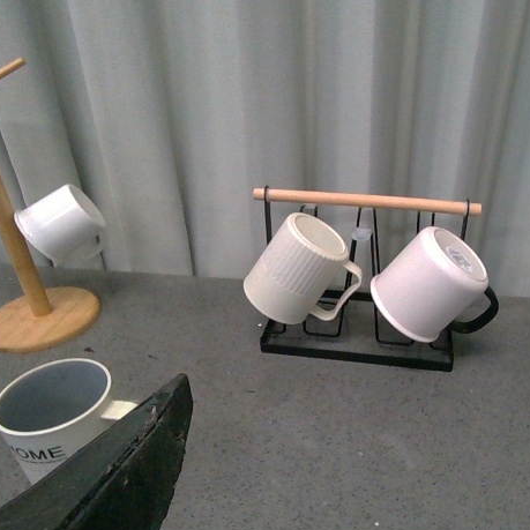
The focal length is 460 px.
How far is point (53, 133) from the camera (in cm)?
60.0
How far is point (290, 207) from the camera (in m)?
0.537
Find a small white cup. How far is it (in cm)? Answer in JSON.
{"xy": [62, 224], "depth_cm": 51.6}
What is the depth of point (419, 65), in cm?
56.9
